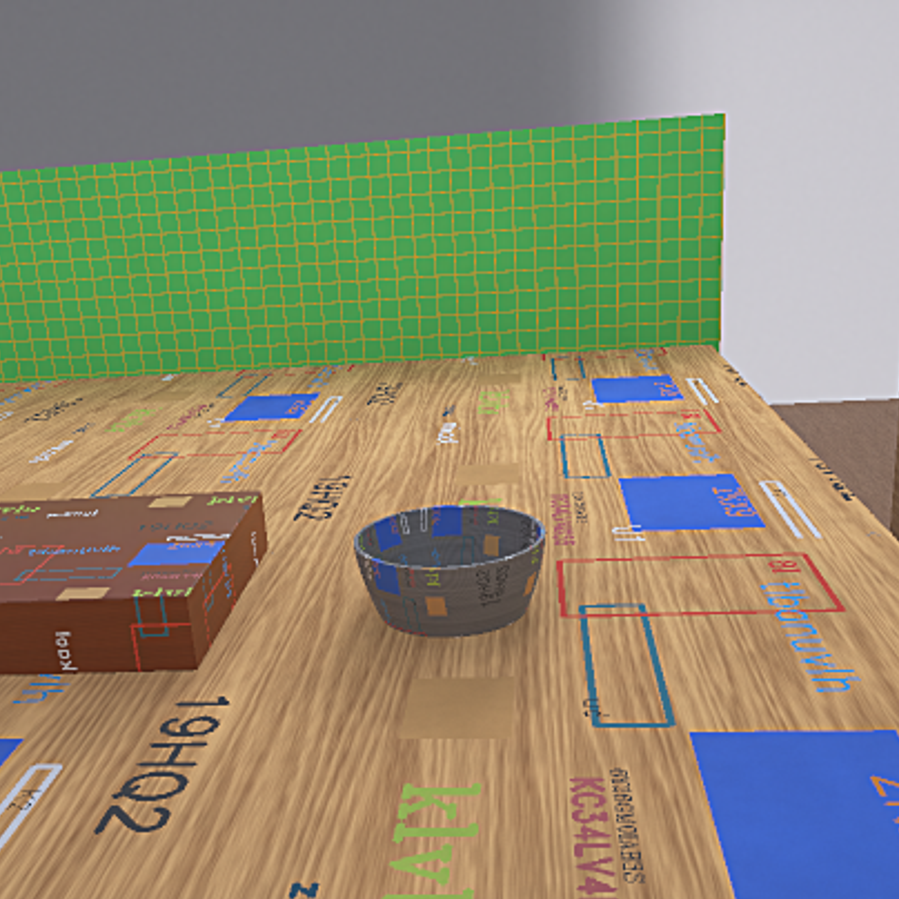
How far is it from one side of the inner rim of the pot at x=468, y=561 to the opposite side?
roughly 104 millimetres
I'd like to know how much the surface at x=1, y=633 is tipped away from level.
roughly 90 degrees
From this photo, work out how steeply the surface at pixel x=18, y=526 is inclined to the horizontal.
roughly 0 degrees
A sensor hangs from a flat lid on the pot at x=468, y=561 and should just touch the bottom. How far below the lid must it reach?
roughly 37 millimetres
